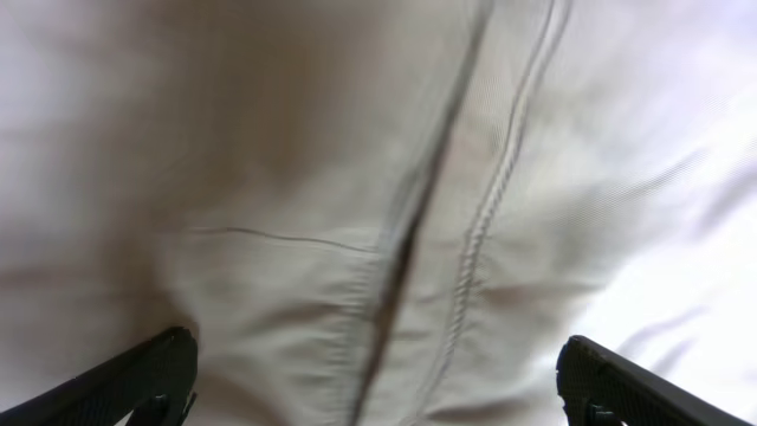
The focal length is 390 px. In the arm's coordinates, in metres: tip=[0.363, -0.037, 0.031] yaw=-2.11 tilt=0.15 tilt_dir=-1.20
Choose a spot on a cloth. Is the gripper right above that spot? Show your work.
Cloth: at (552, 113)
Going straight down, the gripper lands at: (367, 280)
Error right in the picture ≈ 0.059 m
Error up in the picture ≈ 0.054 m
Picture right, in the arm's axes = (cos(yaw), sin(yaw)) = (cos(-2.11), sin(-2.11)) = (-0.513, -0.858)
Picture up, in the arm's axes = (-sin(yaw), cos(yaw)) = (0.858, -0.513)
Move = error right × picture right + error up × picture up = 0.059 × (-0.513, -0.858) + 0.054 × (0.858, -0.513) = (0.016, -0.078) m
New position = tip + move = (0.363, -0.037) + (0.016, -0.078) = (0.379, -0.115) m
Distance to move = √(0.016² + (-0.078)²) = 0.080 m
Lined up (within 0.02 m)? 0.080 ≥ 0.02, so no
